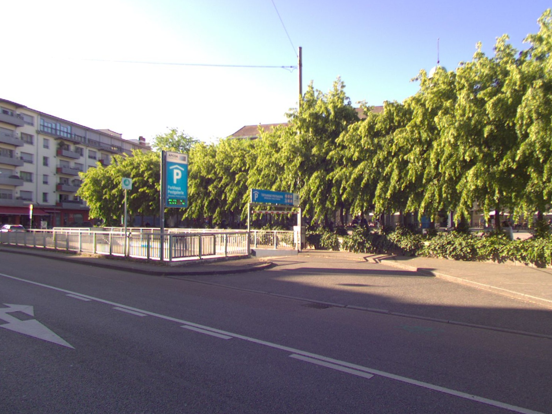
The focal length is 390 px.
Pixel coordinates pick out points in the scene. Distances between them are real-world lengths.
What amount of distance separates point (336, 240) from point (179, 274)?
1013cm

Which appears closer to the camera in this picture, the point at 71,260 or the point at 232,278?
the point at 232,278

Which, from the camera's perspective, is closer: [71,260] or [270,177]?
[71,260]

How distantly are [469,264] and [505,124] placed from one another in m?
4.76

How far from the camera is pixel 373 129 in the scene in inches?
688

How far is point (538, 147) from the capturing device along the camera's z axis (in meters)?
12.5

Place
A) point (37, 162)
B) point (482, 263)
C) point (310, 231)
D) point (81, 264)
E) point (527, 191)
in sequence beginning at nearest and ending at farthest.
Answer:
1. point (527, 191)
2. point (482, 263)
3. point (81, 264)
4. point (310, 231)
5. point (37, 162)

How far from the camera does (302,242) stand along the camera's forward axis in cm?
2121

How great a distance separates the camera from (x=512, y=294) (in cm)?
865

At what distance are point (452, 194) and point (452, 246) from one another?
187 centimetres

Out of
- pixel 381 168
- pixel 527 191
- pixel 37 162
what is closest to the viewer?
pixel 527 191

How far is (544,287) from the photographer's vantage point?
9232 mm

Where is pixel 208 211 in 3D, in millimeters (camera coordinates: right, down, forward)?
(-5064, 300, 29263)

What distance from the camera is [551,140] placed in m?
11.6

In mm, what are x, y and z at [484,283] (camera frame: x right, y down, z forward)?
(5056, 1795, 9661)

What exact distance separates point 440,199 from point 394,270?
3.94 meters

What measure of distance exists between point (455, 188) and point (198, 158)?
68.0 ft

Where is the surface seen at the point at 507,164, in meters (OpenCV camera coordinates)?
(7.37, -1.32, 12.80)

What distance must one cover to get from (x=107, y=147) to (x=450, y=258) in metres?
73.3

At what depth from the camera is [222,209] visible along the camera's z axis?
91.3 ft

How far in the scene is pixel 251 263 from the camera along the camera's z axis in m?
14.3

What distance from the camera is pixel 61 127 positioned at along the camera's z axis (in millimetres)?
64547

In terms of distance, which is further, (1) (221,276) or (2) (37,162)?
(2) (37,162)
